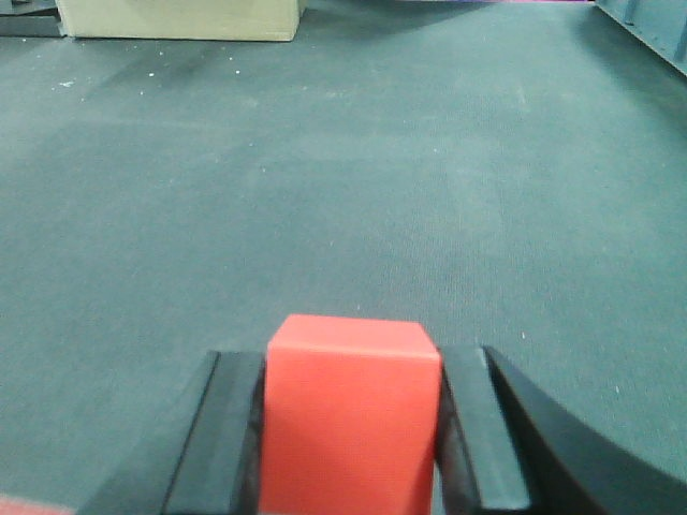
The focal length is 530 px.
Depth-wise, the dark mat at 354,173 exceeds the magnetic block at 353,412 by 53.9 cm.
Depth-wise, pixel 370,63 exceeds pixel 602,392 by 54.5 cm.
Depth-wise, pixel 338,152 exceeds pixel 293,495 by 59.4 cm.
